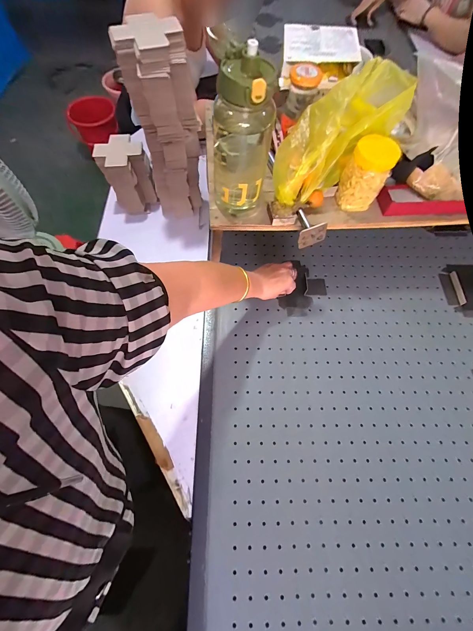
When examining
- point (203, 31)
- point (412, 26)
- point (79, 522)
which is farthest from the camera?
point (412, 26)

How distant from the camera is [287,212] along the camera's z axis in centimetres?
47.9

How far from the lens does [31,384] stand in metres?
0.130

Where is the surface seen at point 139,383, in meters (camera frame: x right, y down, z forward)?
(-0.203, 0.143, 0.545)

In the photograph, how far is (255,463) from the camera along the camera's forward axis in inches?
19.09

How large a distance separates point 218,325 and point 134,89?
47.5 centimetres

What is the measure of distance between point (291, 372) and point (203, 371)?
0.188 m

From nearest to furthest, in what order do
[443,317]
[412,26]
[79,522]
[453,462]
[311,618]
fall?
[79,522], [311,618], [453,462], [443,317], [412,26]

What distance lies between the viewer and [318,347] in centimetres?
58.0

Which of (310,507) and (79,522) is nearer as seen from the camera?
(79,522)

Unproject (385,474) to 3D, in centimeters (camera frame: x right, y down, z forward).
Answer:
(28.0, 29.8, 48.7)

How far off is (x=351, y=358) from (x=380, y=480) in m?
0.231

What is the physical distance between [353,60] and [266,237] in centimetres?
37.3

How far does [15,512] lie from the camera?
5.88 inches

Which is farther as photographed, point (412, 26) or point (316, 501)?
point (412, 26)

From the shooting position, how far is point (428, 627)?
0.406m

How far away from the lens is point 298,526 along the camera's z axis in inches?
17.76

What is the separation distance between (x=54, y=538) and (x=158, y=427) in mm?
355

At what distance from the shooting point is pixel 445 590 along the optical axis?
0.427 m

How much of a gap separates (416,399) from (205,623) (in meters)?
0.536

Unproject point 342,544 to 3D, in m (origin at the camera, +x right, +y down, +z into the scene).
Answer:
(0.180, 0.388, 0.442)

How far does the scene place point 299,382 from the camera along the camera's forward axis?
550mm
